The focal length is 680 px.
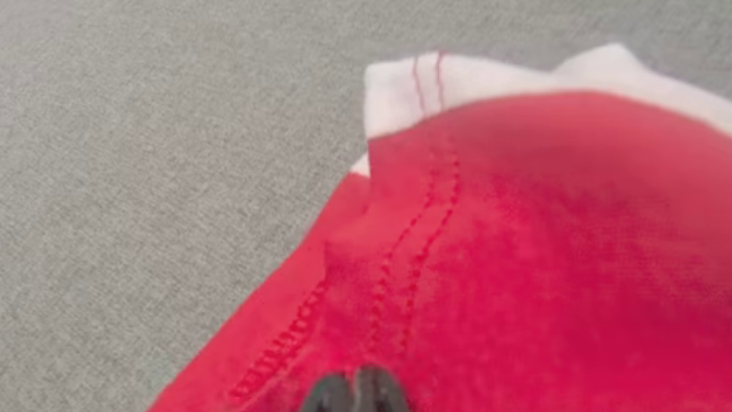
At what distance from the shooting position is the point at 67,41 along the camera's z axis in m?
0.322

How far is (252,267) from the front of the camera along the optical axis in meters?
0.165

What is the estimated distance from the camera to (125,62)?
0.908 ft

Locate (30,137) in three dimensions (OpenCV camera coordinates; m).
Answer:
(-0.133, -0.027, 0.271)

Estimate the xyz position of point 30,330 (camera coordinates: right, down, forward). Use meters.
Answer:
(-0.097, 0.035, 0.188)

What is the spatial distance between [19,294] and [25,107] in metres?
0.120

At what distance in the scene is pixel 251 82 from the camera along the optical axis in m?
0.226

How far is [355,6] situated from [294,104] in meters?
0.047

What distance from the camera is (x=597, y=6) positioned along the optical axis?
18.3 cm

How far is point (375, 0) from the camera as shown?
230 millimetres

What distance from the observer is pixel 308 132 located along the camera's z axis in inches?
7.61

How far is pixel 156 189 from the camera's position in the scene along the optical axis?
0.207m

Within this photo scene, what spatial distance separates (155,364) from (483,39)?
12.0 cm

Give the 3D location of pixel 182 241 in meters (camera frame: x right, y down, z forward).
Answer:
(-0.050, 0.010, 0.184)

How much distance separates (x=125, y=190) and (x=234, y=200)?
0.049m

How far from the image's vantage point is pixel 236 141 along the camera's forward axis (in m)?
0.206
